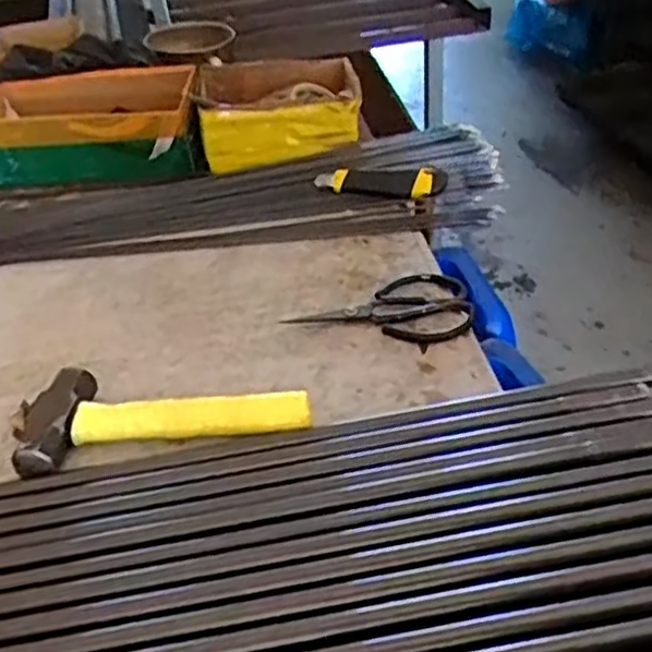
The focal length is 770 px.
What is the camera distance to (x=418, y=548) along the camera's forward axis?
1.700 ft

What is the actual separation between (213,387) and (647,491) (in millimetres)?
376

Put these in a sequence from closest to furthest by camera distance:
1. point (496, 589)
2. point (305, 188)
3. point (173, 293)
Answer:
point (496, 589)
point (173, 293)
point (305, 188)

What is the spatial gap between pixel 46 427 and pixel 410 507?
30.2 centimetres

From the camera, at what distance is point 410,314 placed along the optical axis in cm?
76.4

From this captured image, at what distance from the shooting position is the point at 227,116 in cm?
96.0

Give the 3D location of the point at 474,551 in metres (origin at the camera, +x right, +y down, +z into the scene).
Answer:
(0.099, 0.149, 0.512)

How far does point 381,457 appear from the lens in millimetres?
613

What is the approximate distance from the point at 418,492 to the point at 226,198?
513 millimetres

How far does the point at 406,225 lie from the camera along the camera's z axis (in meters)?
0.92

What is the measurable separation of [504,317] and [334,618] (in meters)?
1.01

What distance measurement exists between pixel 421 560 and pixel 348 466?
0.378ft

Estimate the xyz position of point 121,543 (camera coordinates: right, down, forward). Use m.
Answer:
(-0.147, 0.157, 0.575)

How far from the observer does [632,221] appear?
231.7cm

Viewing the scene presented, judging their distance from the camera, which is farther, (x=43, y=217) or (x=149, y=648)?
(x=43, y=217)

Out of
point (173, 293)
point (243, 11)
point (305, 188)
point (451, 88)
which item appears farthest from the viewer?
point (451, 88)

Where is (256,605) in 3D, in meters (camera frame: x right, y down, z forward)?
(-0.044, 0.178, 0.503)

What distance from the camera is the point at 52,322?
80.1cm

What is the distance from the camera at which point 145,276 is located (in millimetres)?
853

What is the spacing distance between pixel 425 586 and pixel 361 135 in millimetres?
670

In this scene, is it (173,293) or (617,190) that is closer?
(173,293)

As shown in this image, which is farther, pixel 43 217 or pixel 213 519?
pixel 43 217

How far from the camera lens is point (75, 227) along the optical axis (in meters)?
0.94
